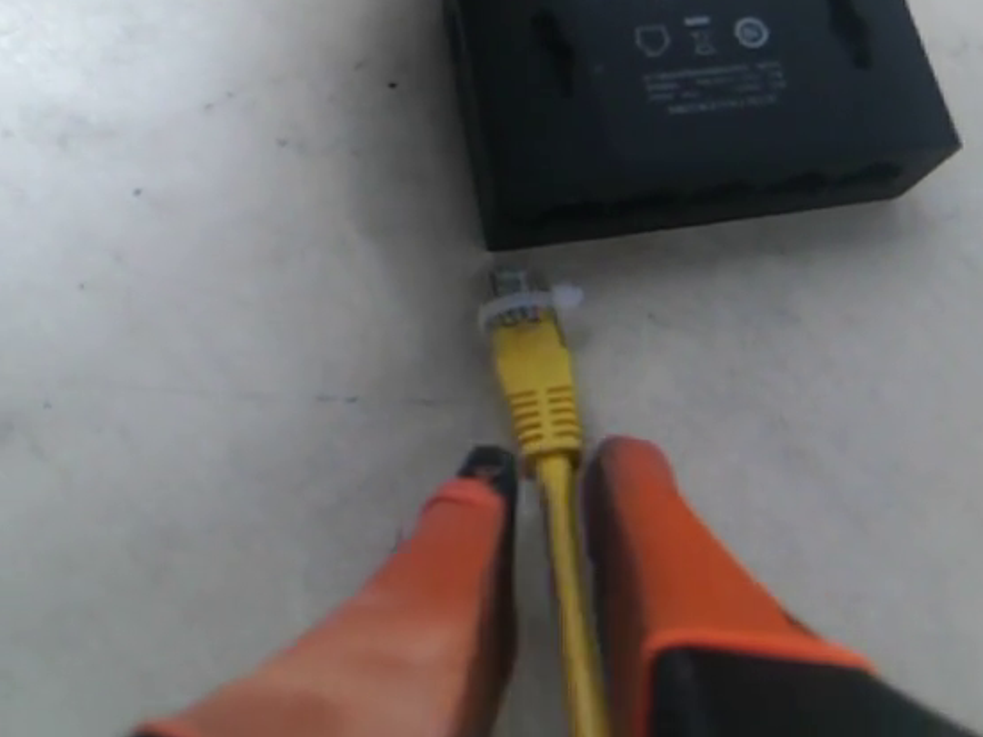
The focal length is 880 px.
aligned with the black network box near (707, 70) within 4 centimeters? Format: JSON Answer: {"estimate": false}
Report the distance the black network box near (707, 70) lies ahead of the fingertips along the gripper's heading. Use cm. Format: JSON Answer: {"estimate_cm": 5.1}
